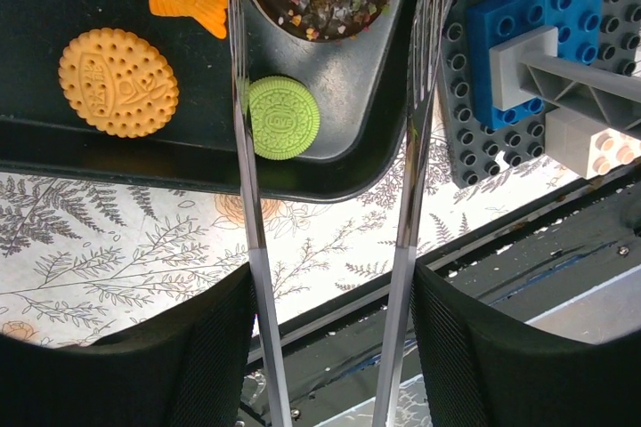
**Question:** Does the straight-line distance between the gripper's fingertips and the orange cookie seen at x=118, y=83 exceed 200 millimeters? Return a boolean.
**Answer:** False

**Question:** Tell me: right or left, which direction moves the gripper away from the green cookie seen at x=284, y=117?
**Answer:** Right.

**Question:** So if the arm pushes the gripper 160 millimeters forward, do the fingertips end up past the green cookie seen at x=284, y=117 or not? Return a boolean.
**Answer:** True

